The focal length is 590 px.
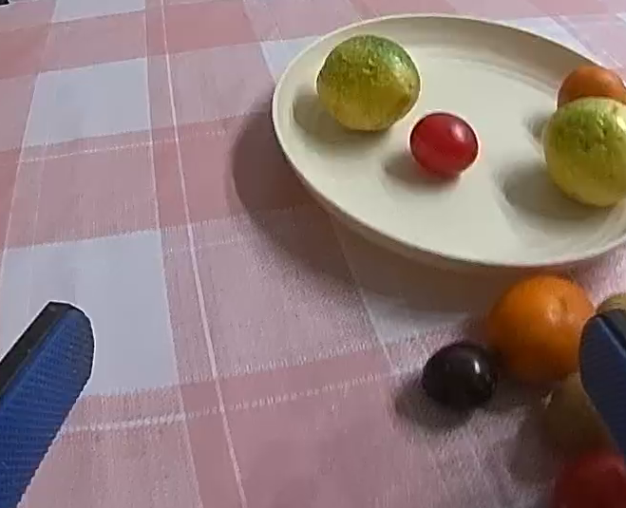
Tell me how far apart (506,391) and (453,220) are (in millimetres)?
86

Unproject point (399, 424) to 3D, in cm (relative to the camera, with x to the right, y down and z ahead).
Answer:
(3.0, 6.2, 20.3)

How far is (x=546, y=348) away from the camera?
19.4cm

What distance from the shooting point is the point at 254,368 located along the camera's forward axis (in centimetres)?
21.8

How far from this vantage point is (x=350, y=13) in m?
0.401

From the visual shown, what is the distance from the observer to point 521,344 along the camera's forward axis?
0.198 metres

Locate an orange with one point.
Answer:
[594, 86]

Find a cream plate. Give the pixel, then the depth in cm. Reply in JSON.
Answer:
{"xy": [446, 229], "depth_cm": 25.6}

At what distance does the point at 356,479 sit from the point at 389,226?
0.114 metres

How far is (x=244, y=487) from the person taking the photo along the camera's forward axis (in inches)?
7.38

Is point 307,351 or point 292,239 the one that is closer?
point 307,351

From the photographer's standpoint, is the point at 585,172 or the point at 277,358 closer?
the point at 277,358

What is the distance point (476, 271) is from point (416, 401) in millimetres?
56

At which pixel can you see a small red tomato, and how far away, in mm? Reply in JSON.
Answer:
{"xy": [444, 143], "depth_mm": 265}

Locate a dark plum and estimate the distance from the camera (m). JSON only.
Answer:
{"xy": [458, 376], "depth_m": 0.195}

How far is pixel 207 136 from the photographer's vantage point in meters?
0.309

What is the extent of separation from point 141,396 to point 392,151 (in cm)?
17.0

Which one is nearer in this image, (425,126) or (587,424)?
(587,424)

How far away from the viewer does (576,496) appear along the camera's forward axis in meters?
0.160

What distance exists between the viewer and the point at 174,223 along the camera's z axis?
26.6 cm

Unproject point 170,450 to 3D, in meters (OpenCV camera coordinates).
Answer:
(-0.050, 0.071, 0.195)
